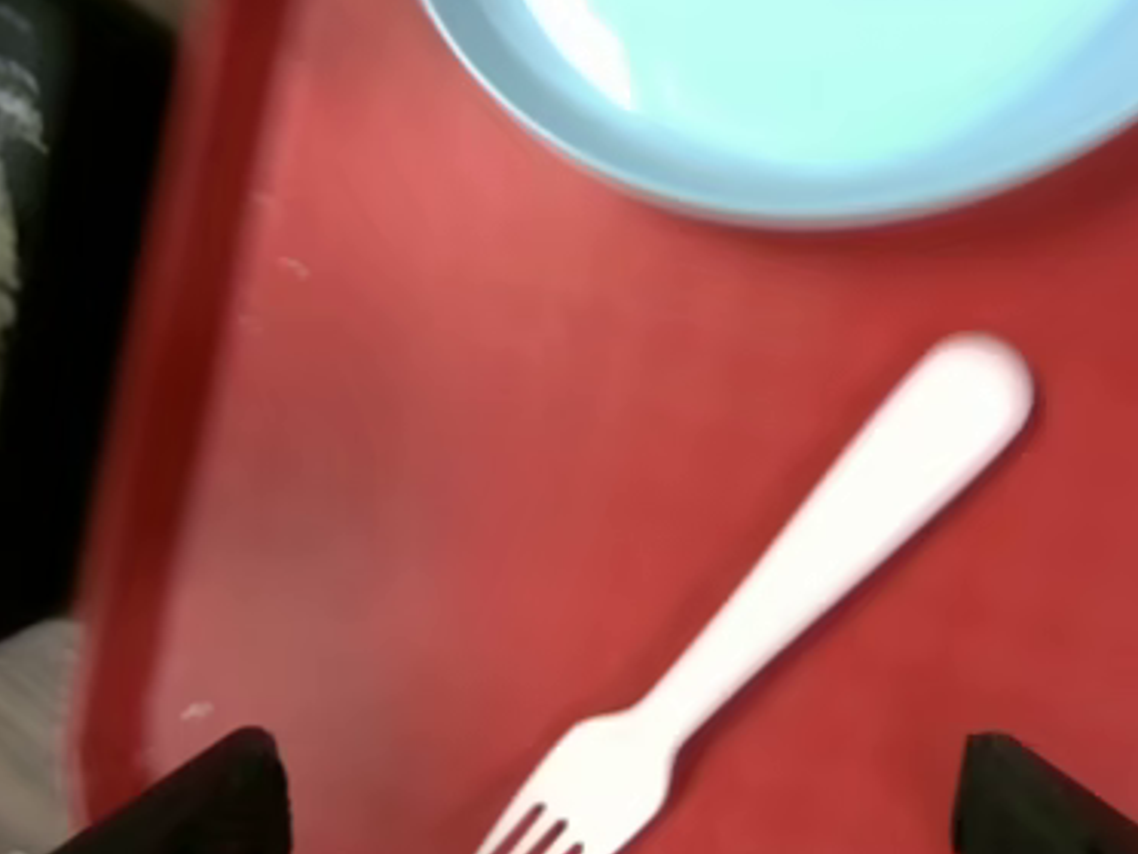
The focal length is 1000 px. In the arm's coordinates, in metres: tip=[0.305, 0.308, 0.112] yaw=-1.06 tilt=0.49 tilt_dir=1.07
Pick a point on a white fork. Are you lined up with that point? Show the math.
White fork: at (784, 601)
Spot straight below the gripper: (774, 574)
Gap right in the picture ≈ 0.002 m
Gap up in the picture ≈ -0.005 m
Picture right, in the arm's axes = (cos(yaw), sin(yaw)) = (cos(-1.06), sin(-1.06)) = (0.489, -0.872)
Picture up, in the arm's axes = (-sin(yaw), cos(yaw)) = (0.872, 0.489)
Move = gap right * picture right + gap up * picture up = 0.002 * (0.489, -0.872) + (-0.005) * (0.872, 0.489) = (-0.003, -0.004) m
Goal = tip + move = (0.305, 0.308) + (-0.003, -0.004) = (0.302, 0.304) m
Length of the move = sqrt((-0.003)^2 + (-0.004)^2) = 0.005 m
Lined up (within 0.02 m)? 0.005 < 0.02, so yes
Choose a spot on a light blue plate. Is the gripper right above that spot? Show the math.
Light blue plate: at (879, 19)
Spot straight below the gripper: (774, 574)
Gap right in the picture ≈ 0.020 m
Gap up in the picture ≈ 0.111 m
Picture right, in the arm's axes = (cos(yaw), sin(yaw)) = (cos(-1.06), sin(-1.06)) = (0.489, -0.872)
Picture up, in the arm's axes = (-sin(yaw), cos(yaw)) = (0.872, 0.489)
Move = gap right * picture right + gap up * picture up = 0.020 * (0.489, -0.872) + 0.111 * (0.872, 0.489) = (0.107, 0.037) m
Goal = tip + move = (0.305, 0.308) + (0.107, 0.037) = (0.412, 0.345) m
Length of the move = sqrt(0.107^2 + 0.037^2) = 0.113 m
Lined up (within 0.02 m)? 0.113 >= 0.02, so no
